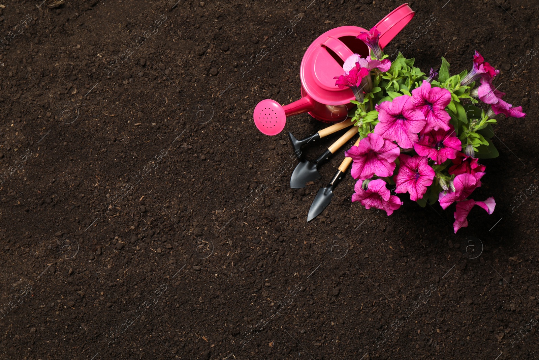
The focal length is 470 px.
Looking at this photo, what's the depth of the wooden tool handle located at x=335, y=128? Round it. 82 centimeters
Give the depth of the pink petunia flower located at x=373, y=157 relative to the camera. Round it. 63 centimeters
The watering can handle located at x=338, y=47 is how far from the camera? Round it. 74 centimeters
